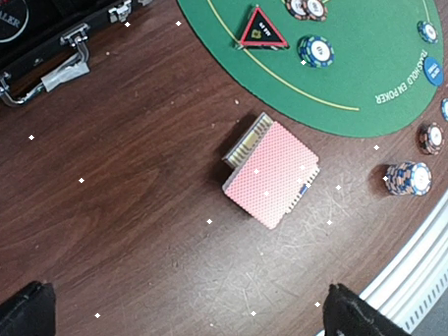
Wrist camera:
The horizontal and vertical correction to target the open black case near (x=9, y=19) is 19.6 centimetres left and 7.4 centimetres up.
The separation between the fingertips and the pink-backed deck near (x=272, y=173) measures 24.0 centimetres.
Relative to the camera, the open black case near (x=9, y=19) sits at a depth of 31.6 centimetres.
